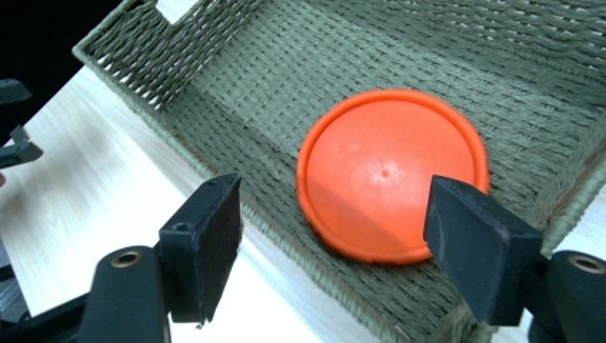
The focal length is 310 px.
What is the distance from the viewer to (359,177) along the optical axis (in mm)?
258

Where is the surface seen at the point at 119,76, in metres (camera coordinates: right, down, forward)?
(-0.196, -0.102, 0.330)

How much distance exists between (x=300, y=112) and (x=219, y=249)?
26.1cm

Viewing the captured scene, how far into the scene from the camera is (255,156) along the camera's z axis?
32.2 cm

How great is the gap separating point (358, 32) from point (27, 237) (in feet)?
1.564

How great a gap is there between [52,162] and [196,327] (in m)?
0.343

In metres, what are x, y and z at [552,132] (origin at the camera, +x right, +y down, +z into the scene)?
(0.195, -0.031, 0.241)

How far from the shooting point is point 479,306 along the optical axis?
2.92 inches

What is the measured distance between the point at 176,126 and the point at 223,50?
11.6 cm

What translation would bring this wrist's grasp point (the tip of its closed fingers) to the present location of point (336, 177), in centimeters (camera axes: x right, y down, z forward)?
(2.0, -0.1, 15.2)

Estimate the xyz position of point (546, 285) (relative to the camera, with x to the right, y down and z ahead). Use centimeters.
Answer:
(4.9, 2.3, 6.1)

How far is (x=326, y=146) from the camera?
0.913 feet

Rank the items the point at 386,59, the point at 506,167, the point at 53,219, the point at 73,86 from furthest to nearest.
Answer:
the point at 73,86, the point at 53,219, the point at 386,59, the point at 506,167

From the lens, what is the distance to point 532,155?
240 mm

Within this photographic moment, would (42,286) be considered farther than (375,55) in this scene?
Yes

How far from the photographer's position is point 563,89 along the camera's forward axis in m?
0.250

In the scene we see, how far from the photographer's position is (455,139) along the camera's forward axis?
0.805 feet

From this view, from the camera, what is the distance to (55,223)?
1.264 feet

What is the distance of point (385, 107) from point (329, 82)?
0.081 metres

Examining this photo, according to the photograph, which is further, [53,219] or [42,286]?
[53,219]

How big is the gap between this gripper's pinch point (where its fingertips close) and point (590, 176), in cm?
10.8

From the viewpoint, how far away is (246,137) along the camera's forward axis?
33.5 centimetres

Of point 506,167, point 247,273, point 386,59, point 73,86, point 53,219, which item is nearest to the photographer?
point 506,167

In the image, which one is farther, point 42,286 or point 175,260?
point 42,286

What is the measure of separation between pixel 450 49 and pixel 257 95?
20.4cm

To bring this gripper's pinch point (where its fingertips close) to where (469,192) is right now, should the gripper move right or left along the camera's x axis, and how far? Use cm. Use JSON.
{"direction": "right", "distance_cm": 3.7}

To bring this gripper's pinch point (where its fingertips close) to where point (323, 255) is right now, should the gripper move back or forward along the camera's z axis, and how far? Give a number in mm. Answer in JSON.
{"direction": "forward", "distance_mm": 145}
